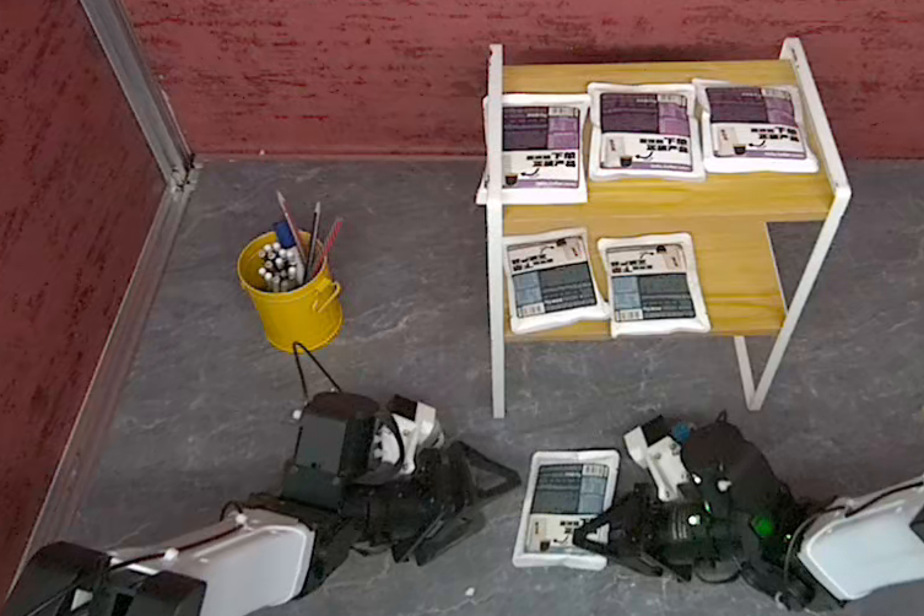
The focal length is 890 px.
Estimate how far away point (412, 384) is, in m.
1.016
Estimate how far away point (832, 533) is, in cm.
65.4
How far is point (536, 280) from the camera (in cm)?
88.4
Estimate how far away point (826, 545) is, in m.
0.657
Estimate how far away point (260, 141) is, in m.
1.257
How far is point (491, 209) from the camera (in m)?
0.715
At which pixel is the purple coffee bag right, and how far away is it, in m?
(544, 134), 0.770 m
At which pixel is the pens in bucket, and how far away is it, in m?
(293, 257), 1.000 m
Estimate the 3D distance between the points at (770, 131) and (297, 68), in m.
0.661
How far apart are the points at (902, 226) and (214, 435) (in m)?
0.885
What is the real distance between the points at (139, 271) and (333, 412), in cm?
59.2
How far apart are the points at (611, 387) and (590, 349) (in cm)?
5.3
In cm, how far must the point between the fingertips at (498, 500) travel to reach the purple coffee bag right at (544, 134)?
36.7
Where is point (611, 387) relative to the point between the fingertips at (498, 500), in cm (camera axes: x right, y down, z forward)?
11.9, -8.9, 13.7
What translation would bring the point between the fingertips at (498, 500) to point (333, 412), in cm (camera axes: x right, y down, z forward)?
-12.5, -11.4, -15.0
